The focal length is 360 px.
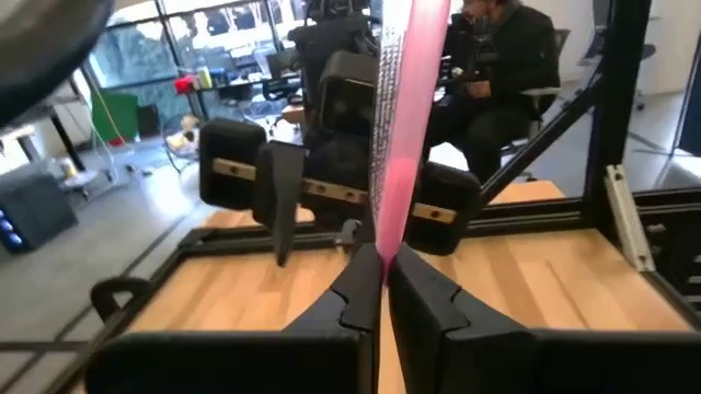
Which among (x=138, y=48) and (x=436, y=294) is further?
(x=138, y=48)

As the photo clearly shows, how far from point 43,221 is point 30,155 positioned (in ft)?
2.376

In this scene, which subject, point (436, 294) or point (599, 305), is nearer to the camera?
point (436, 294)

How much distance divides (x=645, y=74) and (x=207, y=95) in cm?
457.9

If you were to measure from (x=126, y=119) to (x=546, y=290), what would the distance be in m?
5.227

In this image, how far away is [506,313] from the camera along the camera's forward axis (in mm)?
445

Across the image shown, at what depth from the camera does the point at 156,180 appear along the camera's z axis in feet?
13.202

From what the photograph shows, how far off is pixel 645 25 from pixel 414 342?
0.556 meters

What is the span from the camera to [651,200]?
57.2cm

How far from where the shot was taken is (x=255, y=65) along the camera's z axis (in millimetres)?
4147

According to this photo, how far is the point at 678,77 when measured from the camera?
312.4 cm

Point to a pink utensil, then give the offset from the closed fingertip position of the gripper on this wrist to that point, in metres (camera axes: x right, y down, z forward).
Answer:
(397,130), offset (0.000, -0.035, -0.028)

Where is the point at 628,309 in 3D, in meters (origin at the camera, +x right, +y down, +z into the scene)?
(0.330, 0.131, 0.421)

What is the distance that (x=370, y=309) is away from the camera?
0.217 ft

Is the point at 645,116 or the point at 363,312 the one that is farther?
the point at 645,116

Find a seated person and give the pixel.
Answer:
(504,66)

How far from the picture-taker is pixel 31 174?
290.9 cm

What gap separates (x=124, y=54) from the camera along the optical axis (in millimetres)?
4310

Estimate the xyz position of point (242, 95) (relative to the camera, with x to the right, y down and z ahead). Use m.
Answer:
(-1.302, -1.236, 4.174)
